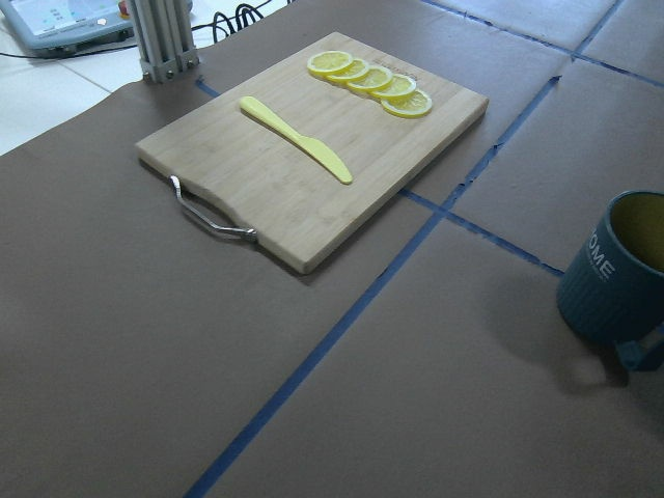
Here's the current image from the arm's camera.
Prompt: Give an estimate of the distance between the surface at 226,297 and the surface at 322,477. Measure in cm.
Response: 16.0 cm

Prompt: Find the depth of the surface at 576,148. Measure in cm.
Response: 54.5 cm

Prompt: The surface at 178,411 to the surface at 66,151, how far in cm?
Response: 32.5 cm

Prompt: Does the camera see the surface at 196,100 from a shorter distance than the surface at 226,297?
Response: no

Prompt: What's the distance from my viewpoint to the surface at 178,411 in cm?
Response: 33.7 cm

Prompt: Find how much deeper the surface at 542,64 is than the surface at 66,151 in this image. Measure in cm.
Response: 15.3 cm

